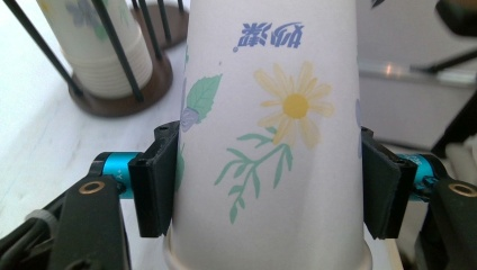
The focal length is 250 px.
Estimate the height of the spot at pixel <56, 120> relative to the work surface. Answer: 0.0cm
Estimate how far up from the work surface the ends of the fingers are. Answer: 9.6cm
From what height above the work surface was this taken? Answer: 19.3cm
